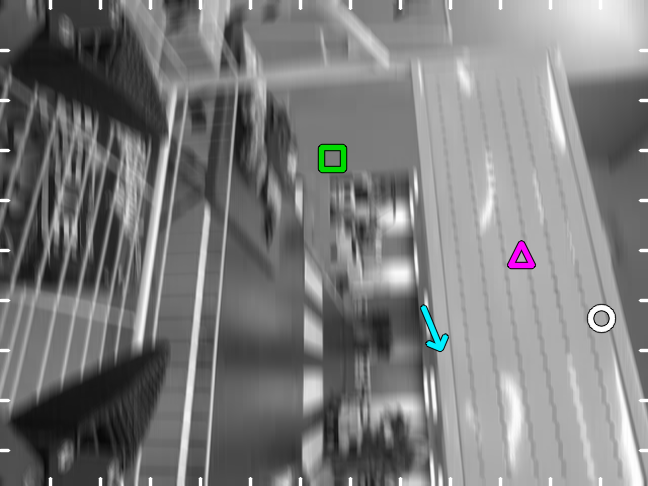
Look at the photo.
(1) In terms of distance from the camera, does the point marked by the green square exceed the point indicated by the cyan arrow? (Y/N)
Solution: Y
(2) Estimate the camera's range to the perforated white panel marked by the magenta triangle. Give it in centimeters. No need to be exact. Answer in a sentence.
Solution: Looking through the camera, the perforated white panel marked by the magenta triangle is about 44 cm away.
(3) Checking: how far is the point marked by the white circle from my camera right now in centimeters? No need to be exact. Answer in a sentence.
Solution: The estimated depth of the point marked by the white circle from the camera is 41 cm.
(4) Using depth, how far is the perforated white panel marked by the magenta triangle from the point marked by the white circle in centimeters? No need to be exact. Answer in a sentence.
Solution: Going straight from the perforated white panel marked by the magenta triangle to the point marked by the white circle covers 10 cm.
